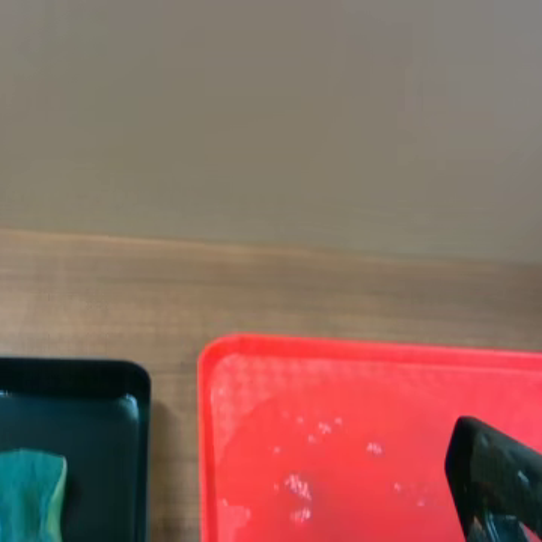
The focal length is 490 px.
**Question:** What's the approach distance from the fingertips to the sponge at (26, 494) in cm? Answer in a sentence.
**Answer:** Depth-wise, along the approach, the sponge at (26, 494) lies in front of the fingers by 14.7 cm.

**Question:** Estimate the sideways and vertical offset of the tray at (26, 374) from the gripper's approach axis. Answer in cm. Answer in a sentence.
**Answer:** The in-plane displacement from the gripper axis to the tray at (26, 374) amounts to 14.7 cm to the left and 17.8 cm down.

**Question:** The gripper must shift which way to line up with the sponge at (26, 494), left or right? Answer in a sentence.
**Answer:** The sponge at (26, 494) is positioned to the gripper's left.

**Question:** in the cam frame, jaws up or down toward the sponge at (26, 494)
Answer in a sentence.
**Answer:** To point straight at the sponge at (26, 494), the robot's hand shifts in its camera picture down.

